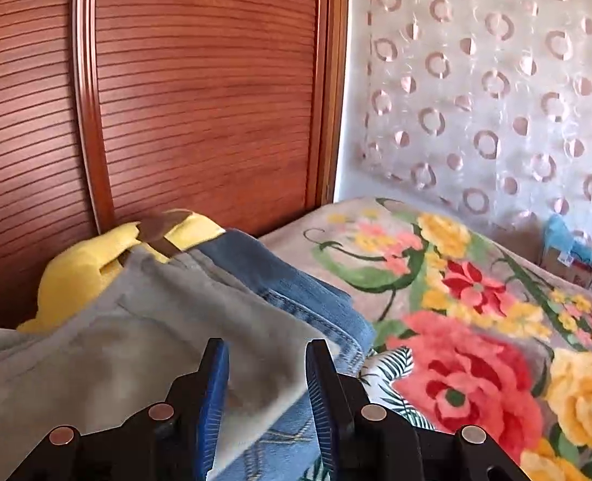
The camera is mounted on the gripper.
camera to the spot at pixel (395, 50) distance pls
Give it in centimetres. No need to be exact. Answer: 176cm
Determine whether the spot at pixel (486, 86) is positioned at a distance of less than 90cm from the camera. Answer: no
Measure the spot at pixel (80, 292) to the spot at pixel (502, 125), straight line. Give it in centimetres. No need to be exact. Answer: 187cm
